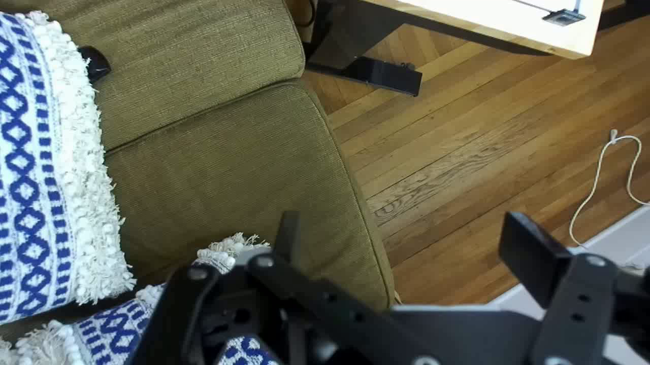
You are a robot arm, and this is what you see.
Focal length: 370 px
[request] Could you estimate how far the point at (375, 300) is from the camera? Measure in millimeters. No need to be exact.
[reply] 798
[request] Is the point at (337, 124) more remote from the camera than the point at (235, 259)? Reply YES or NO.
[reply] YES
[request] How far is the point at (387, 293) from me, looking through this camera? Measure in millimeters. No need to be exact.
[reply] 811
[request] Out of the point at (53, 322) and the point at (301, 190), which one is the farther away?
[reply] point at (301, 190)
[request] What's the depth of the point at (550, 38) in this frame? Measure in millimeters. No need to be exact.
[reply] 567
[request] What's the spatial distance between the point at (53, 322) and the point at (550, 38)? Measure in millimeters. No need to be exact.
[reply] 862
